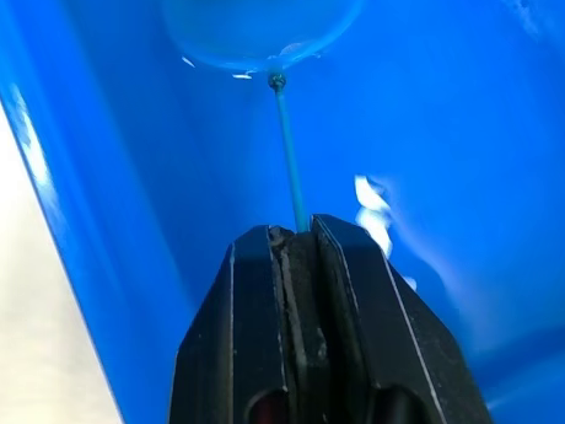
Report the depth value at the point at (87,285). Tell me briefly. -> The depth is 9.5 centimeters.
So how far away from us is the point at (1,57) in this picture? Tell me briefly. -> The point at (1,57) sits about 10.1 centimeters away.
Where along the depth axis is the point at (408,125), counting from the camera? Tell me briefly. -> Estimated at 16.7 centimeters.
